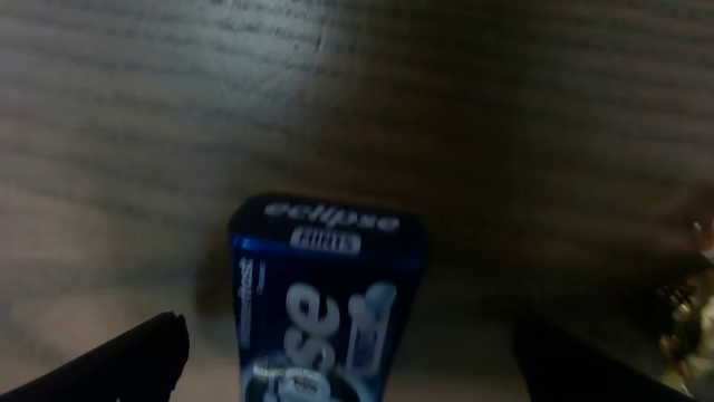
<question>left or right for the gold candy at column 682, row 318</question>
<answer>From what I can see, right.</answer>
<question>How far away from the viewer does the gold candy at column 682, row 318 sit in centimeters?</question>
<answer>It's about 8.6 cm away.</answer>
